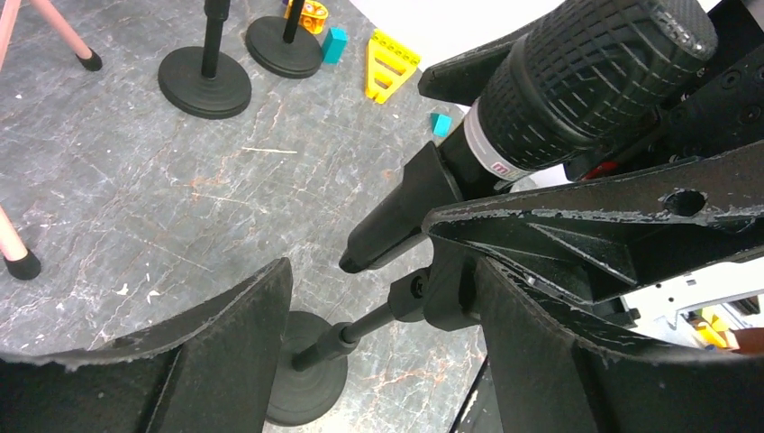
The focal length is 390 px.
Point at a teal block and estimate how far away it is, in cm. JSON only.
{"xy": [335, 41], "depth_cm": 59.0}
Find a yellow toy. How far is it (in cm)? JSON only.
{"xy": [309, 23], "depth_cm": 62.4}
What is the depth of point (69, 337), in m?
0.326
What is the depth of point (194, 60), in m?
0.488
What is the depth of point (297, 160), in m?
0.515
